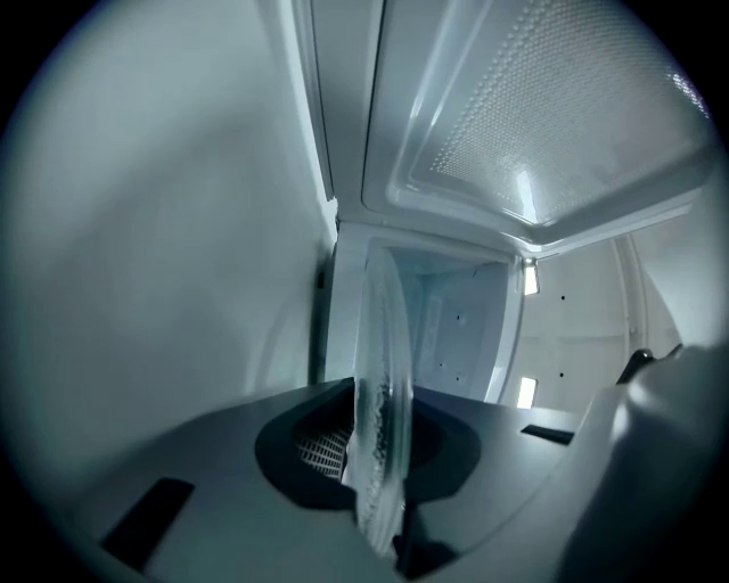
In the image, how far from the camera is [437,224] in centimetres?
13.5

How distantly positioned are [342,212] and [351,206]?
1.3 cm

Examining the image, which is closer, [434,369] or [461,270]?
[461,270]

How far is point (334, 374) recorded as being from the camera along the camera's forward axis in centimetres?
15.6

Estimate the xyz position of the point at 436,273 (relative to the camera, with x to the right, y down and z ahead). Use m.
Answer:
(0.159, -0.041, 0.364)

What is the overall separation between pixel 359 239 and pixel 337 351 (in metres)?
0.107

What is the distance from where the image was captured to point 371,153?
0.243 ft

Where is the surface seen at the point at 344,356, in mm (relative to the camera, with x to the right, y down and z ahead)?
(-19, 61, 157)

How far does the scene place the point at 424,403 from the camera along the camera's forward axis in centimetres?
6.9

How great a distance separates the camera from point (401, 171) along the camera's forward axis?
0.092 meters

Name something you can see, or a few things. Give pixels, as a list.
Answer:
- plate (382,399)

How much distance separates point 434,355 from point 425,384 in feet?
0.244

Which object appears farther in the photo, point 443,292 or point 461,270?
point 443,292

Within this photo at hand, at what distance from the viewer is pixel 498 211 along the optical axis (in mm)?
110

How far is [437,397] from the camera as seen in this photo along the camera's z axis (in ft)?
0.238

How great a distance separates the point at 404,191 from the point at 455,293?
0.252 m

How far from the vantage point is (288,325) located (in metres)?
0.114

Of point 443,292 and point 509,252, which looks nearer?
point 509,252
